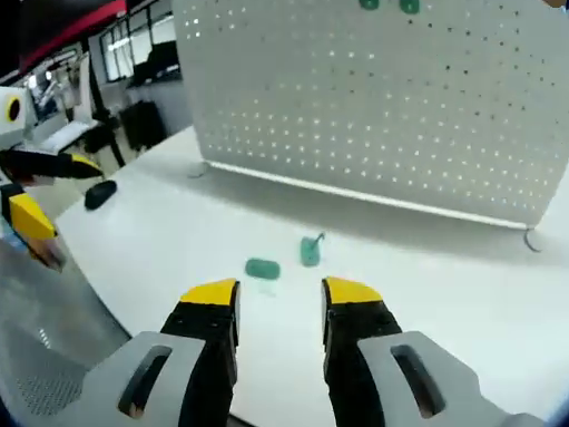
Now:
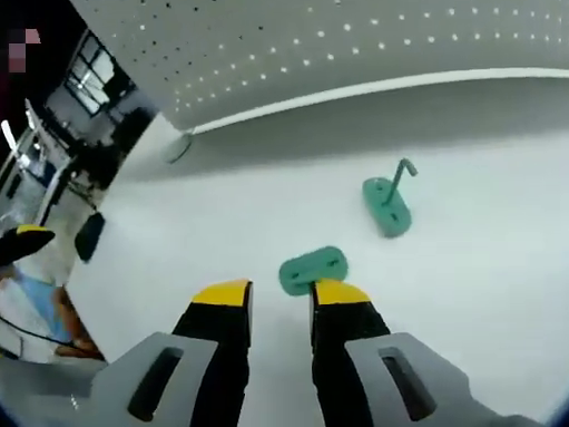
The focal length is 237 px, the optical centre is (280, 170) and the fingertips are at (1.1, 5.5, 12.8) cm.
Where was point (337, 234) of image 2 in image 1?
[279, 257]
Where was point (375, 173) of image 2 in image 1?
[311, 235]
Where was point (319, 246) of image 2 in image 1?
[268, 259]
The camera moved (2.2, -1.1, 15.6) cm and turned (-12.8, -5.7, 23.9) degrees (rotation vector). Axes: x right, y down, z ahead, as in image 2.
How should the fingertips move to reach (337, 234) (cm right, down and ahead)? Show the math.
Same point in image 1: (279, 257)
Lens distortion: too large to triangulate
Estimated depth ≈ 15.4 cm
Right of the camera ≈ 3.9 cm
Down from the camera ≈ 4.4 cm
Offset = (right, down, depth) - fingertips = (3.9, 4.4, 15.4) - (1.1, 5.5, 12.8) = (2.8, -1.1, 2.6) cm
Between the fingers? no
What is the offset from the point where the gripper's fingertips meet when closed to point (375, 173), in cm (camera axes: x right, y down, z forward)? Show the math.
Same point in image 1: (311, 235)
Lens distortion: too large to triangulate
Estimated depth ≈ 16.8 cm
Right of the camera ≈ 7.2 cm
Down from the camera ≈ 0.2 cm
Offset = (right, down, depth) - fingertips = (7.2, 0.2, 16.8) - (1.1, 5.5, 12.8) = (6.1, -5.3, 4.0) cm
Between the fingers? no
